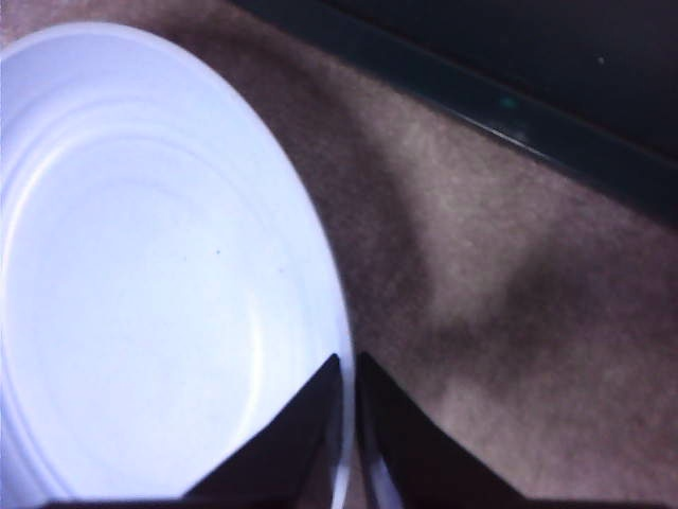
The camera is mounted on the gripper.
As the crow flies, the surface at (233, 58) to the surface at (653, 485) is 6in.
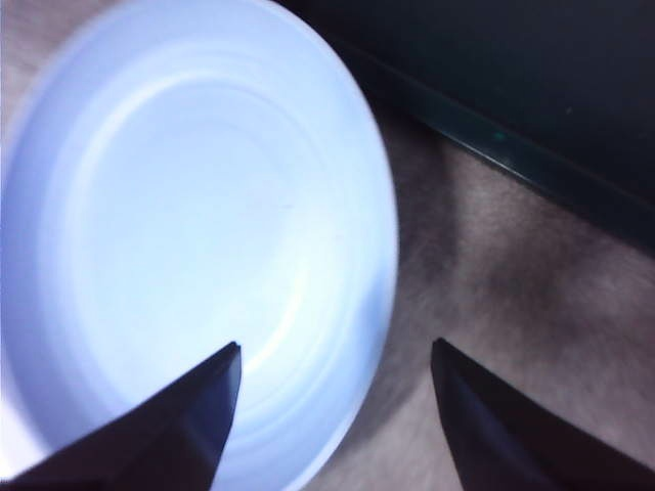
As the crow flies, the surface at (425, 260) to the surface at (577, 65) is 3in.
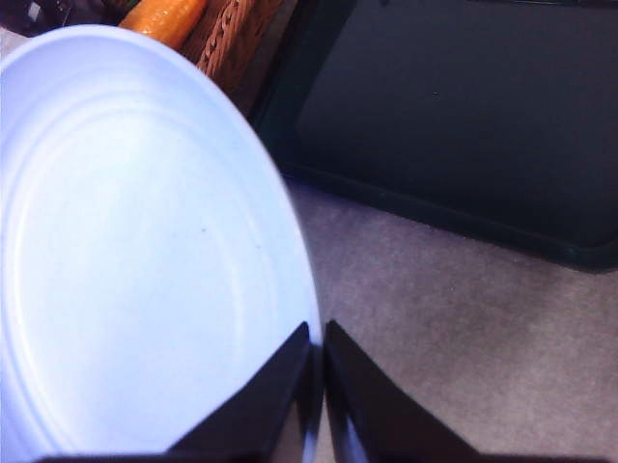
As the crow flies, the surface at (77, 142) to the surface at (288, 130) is 7in.
